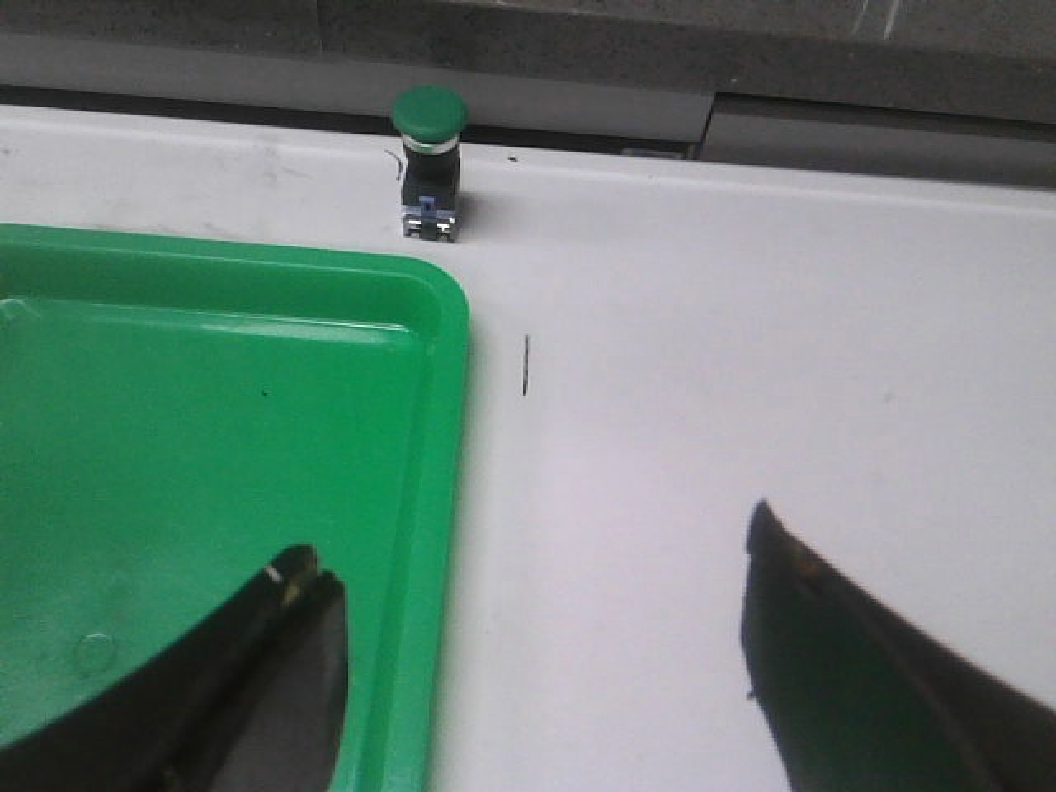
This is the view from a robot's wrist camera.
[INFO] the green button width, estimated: 0.036 m
